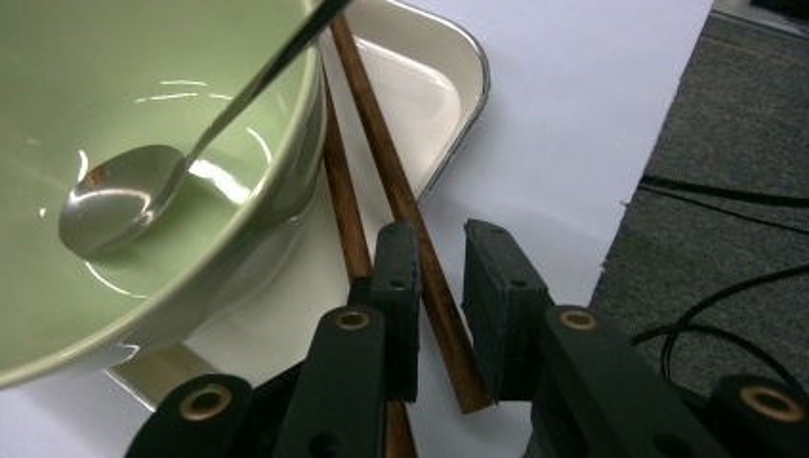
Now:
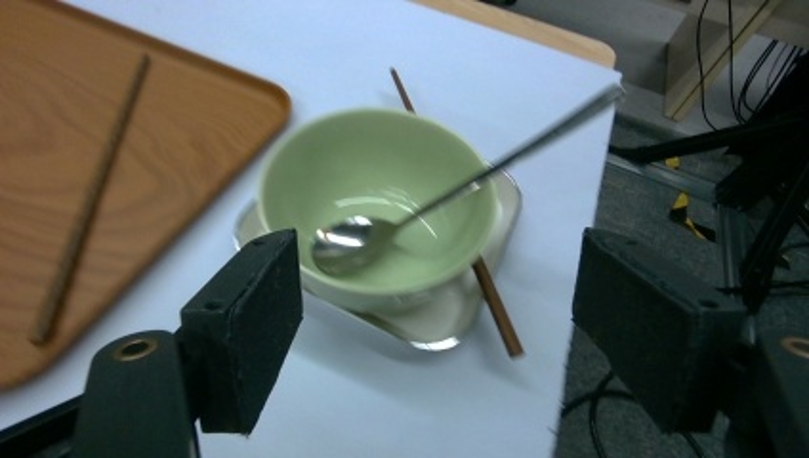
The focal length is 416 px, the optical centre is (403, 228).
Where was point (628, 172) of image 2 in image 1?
[780, 33]
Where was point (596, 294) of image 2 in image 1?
on the gripper
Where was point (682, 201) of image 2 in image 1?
out of view
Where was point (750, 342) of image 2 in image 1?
on the gripper
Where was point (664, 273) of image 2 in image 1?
on the gripper
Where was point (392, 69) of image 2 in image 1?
out of view
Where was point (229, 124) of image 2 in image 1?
out of view
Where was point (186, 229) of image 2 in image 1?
out of view
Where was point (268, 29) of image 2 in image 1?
out of view
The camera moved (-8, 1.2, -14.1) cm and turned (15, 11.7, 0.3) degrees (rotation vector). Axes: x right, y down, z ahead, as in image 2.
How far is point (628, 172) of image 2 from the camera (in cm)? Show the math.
In image 1: (780, 33)
Lens distortion: small
With the camera's turn undone = (780, 33) rotated by (-15, -11.7, -0.3) degrees = (627, 169)
Parallax in y = 169 - 172 = -3 px, too small to triangulate
Depth by eye: about 130.0 cm
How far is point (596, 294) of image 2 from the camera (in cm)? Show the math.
In image 1: it moves with the camera, so can't triangulate
Depth by eye: about 9.0 cm
